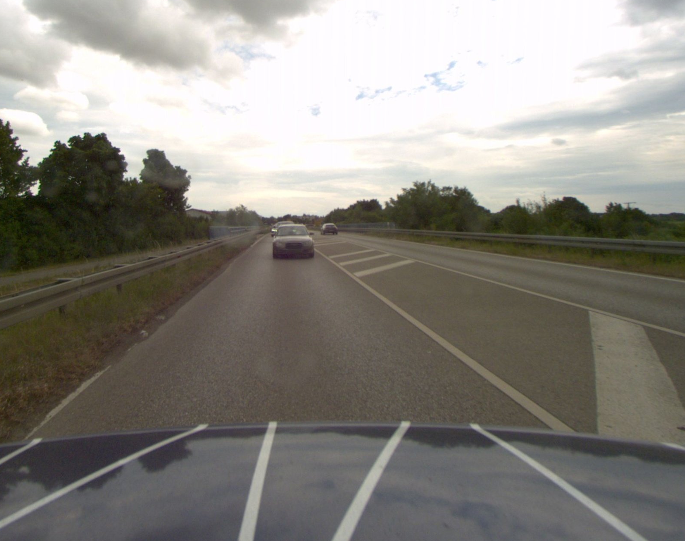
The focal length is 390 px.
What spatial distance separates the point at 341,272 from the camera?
12.5 metres

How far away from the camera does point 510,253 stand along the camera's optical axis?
17.2 meters

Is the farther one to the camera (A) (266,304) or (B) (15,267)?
(B) (15,267)

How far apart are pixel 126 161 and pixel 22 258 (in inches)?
310

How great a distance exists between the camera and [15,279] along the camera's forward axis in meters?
13.8

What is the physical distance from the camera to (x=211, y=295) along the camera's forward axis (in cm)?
868

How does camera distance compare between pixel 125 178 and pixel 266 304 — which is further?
pixel 125 178

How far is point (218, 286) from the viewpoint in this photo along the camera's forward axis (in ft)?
32.5

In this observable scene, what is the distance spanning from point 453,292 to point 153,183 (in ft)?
82.3

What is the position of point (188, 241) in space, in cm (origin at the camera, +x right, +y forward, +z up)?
(-1223, 2923, 219)

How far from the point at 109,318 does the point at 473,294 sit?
276 inches

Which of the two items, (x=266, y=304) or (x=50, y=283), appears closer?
(x=266, y=304)

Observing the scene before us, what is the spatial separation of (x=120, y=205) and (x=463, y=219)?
28050 mm

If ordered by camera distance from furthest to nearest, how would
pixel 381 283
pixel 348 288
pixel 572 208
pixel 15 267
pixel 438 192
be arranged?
pixel 572 208
pixel 438 192
pixel 15 267
pixel 381 283
pixel 348 288

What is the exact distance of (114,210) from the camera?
2228cm

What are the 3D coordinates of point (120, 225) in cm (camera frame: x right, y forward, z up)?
(-1415, 2281, 274)

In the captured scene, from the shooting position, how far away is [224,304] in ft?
25.8

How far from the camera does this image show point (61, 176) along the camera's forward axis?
18.2m

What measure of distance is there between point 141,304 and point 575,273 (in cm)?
1104

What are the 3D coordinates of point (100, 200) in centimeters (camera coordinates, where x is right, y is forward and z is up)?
(-1368, 1985, 386)

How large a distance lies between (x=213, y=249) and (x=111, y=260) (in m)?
7.99

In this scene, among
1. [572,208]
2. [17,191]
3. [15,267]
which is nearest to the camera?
[15,267]

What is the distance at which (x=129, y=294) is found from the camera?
733 cm
